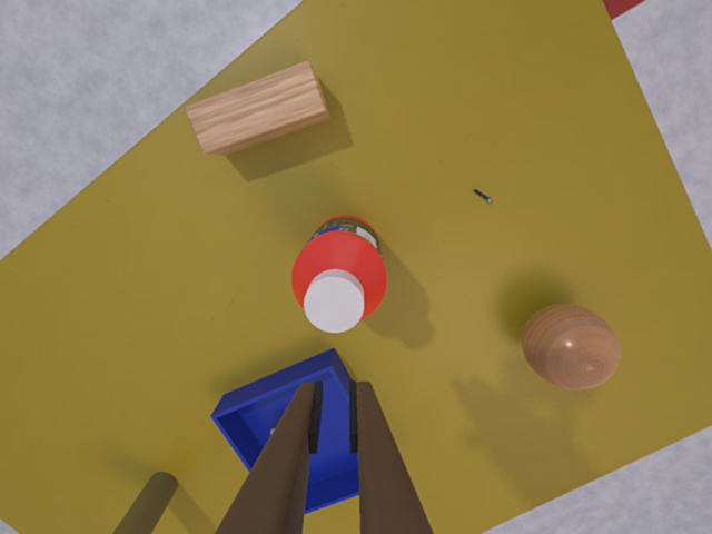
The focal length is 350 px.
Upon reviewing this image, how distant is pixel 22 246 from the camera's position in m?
0.297

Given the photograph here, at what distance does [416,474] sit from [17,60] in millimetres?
1605

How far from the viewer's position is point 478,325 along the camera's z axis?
309 mm

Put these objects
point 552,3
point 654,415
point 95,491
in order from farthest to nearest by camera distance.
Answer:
point 95,491 > point 654,415 > point 552,3

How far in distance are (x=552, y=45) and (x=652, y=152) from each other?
11.4 cm

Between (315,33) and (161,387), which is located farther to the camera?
(161,387)

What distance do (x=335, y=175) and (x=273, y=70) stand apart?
8.7 cm

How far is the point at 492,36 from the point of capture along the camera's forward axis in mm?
247

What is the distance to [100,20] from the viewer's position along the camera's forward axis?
106.1 cm

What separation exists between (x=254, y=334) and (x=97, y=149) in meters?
1.238

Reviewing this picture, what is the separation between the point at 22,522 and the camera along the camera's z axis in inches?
15.20

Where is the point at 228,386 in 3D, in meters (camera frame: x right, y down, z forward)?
(-0.122, 0.114, 0.332)

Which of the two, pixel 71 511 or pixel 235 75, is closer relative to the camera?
pixel 235 75

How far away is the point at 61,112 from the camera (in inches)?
44.73

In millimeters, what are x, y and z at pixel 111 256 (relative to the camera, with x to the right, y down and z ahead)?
(-210, -9, 298)

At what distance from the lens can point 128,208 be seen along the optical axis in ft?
0.940

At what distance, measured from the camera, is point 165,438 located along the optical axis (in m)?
0.351
